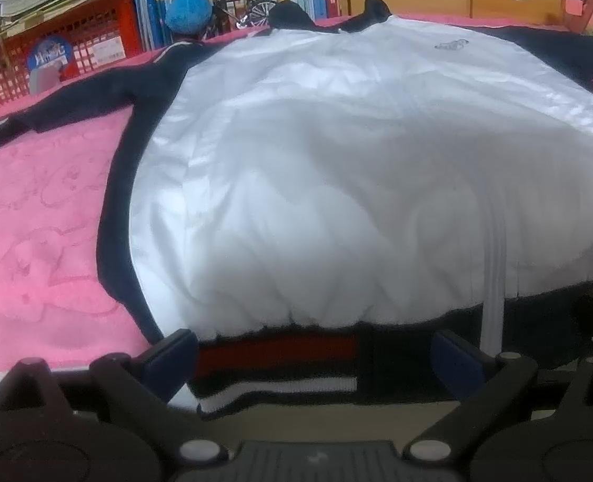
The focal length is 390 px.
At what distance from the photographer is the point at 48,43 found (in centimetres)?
53.6

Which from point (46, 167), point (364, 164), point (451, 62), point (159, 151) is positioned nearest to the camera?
point (364, 164)

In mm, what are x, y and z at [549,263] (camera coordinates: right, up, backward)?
(123, -11, -164)

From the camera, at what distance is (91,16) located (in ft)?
1.713

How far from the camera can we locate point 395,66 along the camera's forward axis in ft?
1.105

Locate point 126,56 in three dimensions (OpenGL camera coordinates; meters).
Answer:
(-0.299, 0.318, -0.582)

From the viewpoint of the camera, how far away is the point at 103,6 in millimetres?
513

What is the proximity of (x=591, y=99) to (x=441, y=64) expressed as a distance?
0.149 m

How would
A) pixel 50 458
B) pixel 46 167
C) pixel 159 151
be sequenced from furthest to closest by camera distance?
pixel 46 167
pixel 159 151
pixel 50 458

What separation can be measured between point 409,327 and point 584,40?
543mm

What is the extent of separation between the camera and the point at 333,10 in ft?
1.990

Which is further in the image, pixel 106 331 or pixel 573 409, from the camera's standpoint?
pixel 106 331

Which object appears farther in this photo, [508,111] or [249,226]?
[508,111]

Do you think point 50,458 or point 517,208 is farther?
point 517,208

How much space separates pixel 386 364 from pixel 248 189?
10.0 centimetres

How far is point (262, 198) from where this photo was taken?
6.76 inches

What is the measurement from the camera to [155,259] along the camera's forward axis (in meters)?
0.170

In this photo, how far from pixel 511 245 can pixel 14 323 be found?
26.0 cm

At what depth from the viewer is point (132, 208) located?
0.191 m

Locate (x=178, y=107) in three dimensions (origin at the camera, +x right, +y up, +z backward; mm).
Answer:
(-99, 111, -303)

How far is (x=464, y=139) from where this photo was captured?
218 mm

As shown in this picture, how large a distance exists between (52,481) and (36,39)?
0.758 m

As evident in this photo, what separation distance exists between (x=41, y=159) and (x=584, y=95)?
1.657ft
